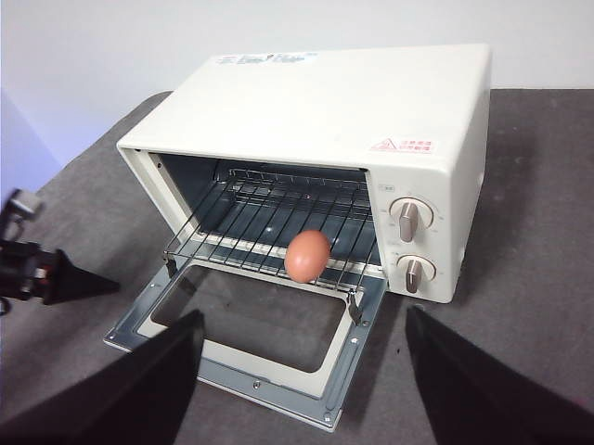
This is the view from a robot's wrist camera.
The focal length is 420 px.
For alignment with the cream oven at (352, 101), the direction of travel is right.
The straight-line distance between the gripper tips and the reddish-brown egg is 29.9 centimetres.
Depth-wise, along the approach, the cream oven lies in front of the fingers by 31.6 centimetres.
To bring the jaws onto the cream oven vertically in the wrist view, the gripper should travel 3.4 centimetres up.
